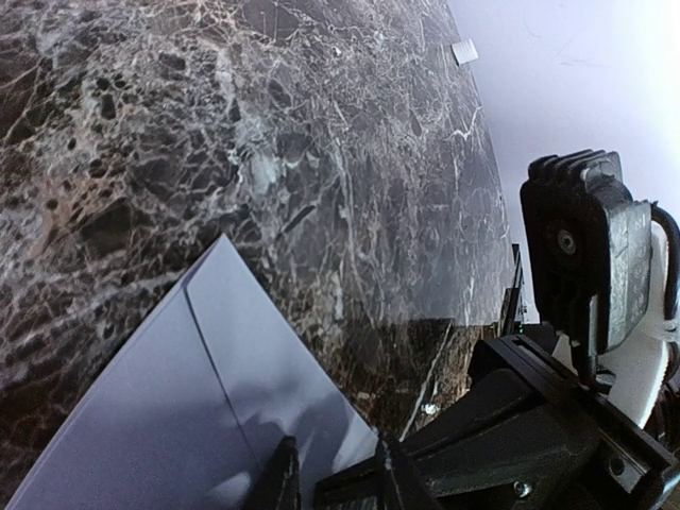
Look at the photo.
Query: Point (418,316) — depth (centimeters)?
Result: About 17.8 centimeters
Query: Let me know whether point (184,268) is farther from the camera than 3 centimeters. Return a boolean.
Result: True
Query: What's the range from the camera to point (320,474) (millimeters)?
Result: About 105 millimeters
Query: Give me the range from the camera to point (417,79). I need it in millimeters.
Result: About 218 millimeters
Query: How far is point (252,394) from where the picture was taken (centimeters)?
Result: About 8.8 centimeters
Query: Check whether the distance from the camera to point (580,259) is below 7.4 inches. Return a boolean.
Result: True
